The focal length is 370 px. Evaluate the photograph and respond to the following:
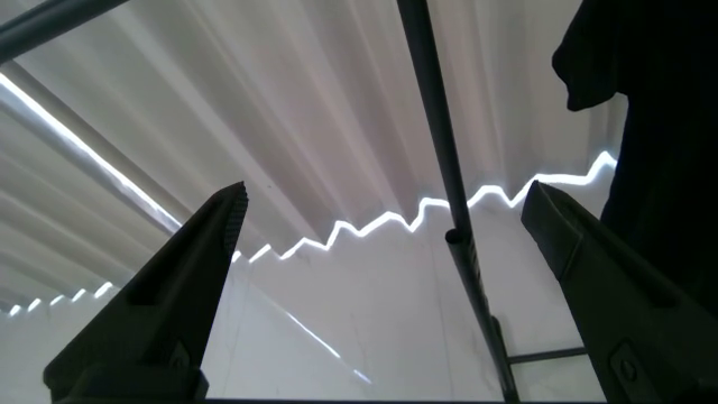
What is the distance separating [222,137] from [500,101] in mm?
742

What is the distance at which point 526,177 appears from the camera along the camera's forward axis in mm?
1165

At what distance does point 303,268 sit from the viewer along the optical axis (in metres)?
1.350

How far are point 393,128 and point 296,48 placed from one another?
1.055ft

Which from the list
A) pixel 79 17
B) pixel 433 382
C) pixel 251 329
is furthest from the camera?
pixel 251 329

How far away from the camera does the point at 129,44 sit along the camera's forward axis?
2.582 ft

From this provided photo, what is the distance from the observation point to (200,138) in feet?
3.281

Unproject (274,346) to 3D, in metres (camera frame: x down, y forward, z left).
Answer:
(0.477, 1.215, 0.276)

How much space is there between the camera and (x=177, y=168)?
107.9 centimetres

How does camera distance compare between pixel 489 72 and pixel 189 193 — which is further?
pixel 189 193

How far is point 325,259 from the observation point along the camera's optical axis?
1335mm

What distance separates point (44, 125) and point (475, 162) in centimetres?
121.1

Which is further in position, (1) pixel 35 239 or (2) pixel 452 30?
(1) pixel 35 239

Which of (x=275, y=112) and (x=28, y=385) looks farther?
(x=28, y=385)

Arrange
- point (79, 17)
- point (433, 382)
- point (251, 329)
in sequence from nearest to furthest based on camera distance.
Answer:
point (79, 17) < point (433, 382) < point (251, 329)

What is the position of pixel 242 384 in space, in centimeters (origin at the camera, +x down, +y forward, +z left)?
(58.5, 117.1, 36.9)

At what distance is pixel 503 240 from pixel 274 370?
2.772 feet

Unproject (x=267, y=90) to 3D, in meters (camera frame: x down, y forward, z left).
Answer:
(-0.275, 0.881, 0.216)

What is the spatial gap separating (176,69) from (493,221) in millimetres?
1005

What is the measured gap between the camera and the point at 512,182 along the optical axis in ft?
3.838

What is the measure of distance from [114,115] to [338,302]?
2.785 feet

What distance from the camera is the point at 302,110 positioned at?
93.3cm

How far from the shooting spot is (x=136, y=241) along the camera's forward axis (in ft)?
4.462
